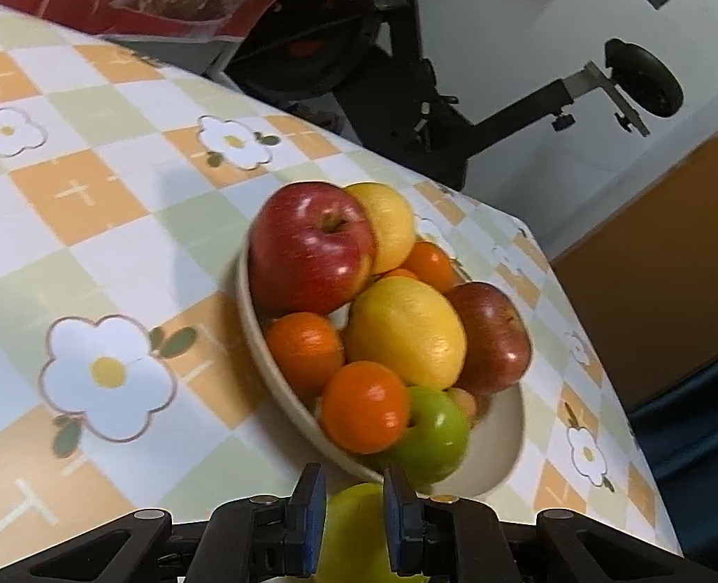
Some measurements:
For this image, is the bowl near x=492, y=465 less than 10 cm away from the camera? Yes or no?
No
For this image, is the spot at x=351, y=37 less than 65 cm away from the camera? Yes or no?
No
For this image, is the spot at x=369, y=287 less than 11 cm away from the camera? Yes or no?
No
